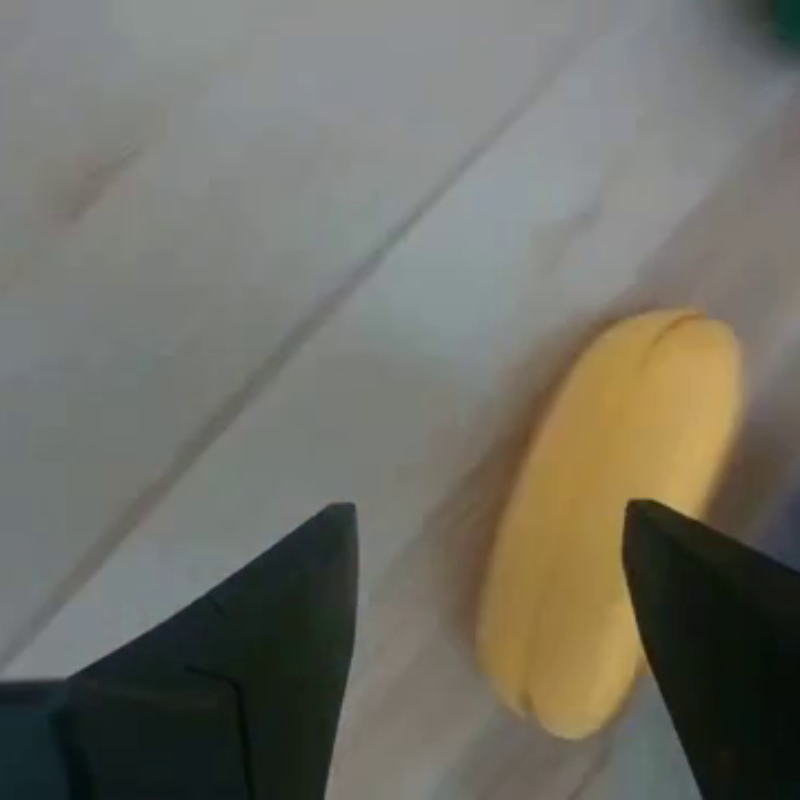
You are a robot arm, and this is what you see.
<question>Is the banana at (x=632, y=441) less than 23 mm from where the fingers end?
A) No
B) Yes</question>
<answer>A</answer>
